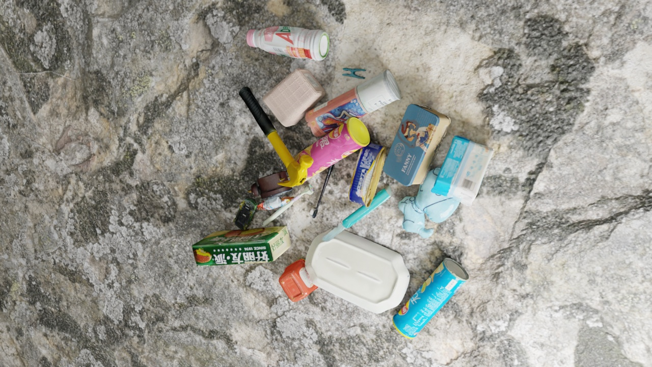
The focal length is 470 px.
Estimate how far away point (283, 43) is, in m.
1.054
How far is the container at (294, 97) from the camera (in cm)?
110.0
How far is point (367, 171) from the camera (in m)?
1.062
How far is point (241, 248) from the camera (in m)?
1.208
